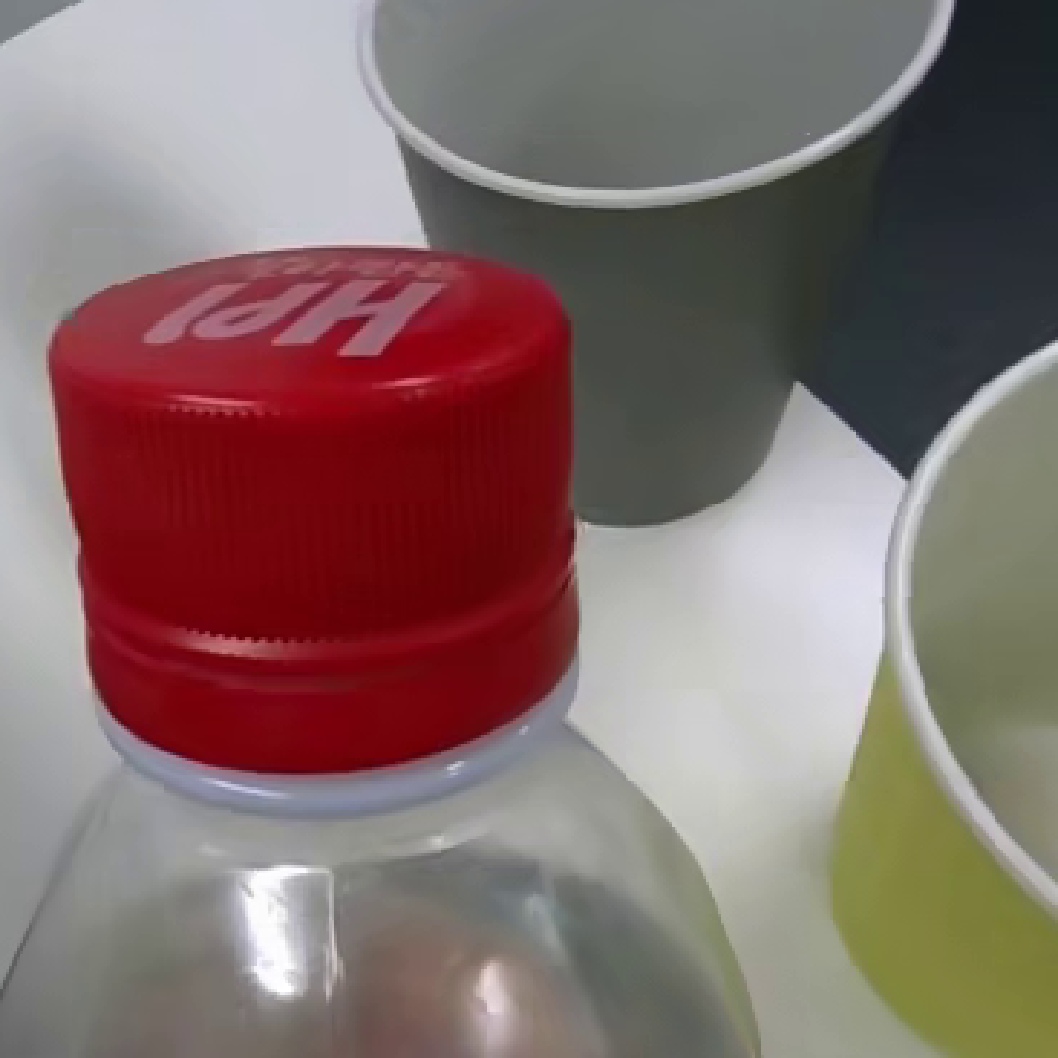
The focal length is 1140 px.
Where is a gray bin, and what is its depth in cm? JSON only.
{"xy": [652, 347], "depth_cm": 44.2}
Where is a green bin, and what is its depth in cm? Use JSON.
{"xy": [975, 863], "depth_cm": 28.0}
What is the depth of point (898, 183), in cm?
161.4
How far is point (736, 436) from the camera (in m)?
0.522
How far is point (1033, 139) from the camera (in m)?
1.606
